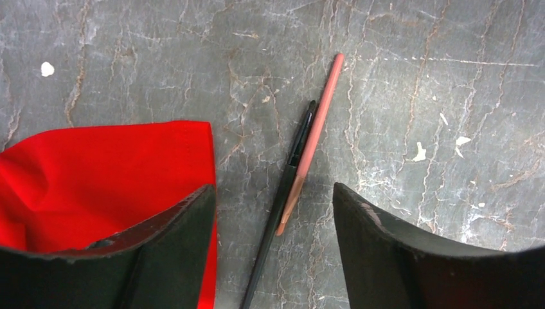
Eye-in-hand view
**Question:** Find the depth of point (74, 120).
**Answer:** Close to 5.7 in.

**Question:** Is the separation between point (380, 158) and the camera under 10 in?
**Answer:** yep

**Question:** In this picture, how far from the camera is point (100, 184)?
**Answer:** Close to 5.7 in.

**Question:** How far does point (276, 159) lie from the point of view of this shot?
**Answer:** About 6.1 in from the camera.

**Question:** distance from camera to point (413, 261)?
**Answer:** Depth: 2.4 in.

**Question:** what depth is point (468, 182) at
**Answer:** Close to 6.4 in.

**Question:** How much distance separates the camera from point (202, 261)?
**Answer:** Roughly 4.7 in from the viewpoint.

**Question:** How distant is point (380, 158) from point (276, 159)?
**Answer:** That's roughly 2.3 in.

